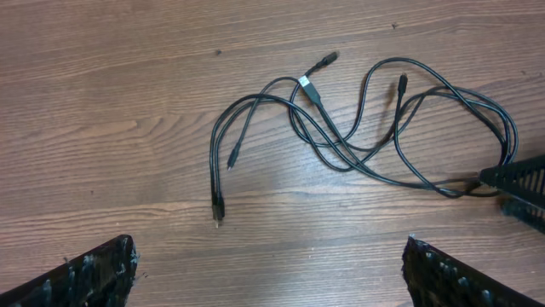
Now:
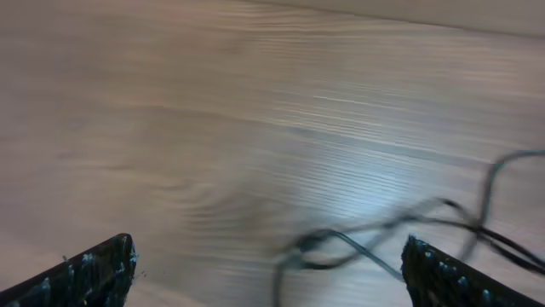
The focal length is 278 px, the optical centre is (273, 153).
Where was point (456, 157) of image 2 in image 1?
[335, 37]
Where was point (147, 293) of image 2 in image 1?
[139, 212]
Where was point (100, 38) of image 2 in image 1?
[15, 28]
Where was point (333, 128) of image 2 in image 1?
[241, 43]
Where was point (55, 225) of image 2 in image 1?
[42, 192]
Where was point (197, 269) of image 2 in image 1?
[171, 181]
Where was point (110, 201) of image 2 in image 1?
[82, 158]
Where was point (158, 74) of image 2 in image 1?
[85, 44]
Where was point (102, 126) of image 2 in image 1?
[51, 102]
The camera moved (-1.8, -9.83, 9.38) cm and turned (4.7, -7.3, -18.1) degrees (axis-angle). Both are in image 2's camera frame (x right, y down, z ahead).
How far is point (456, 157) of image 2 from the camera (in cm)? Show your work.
In image 1: (335, 37)
Lens distortion: small
Corrected for the turn = (335, 37) rotated by (-4.7, 7.3, 18.1) degrees = (401, 89)
Disparity in y = 89 - 157 = -68 px
Pixels from centre = 89 - 153 = -64 px
Depth = (focal length · move down - pixels from centre · move ahead) / disparity = (278 · (-9.83) - (-64) · 9.38) / (-68) = (-2732.74 - (-600.32)) / (-68) = -2132.42 / (-68) = 31.4 cm
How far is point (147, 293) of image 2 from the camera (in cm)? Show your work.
In image 1: (139, 212)
Lens distortion: small
Corrected for the turn = (139, 212) rotated by (-4.7, 7.3, 18.1) degrees = (164, 194)
Disparity in y = 194 - 293 = -99 px
Pixels from centre = 194 - 153 = 41 px
Depth = (focal length · move down - pixels from centre · move ahead) / disparity = (278 · (-9.83) - 41 · 9.38) / (-99) = (-2732.74 - 384.58) / (-99) = -3117.32 / (-99) = 31.5 cm
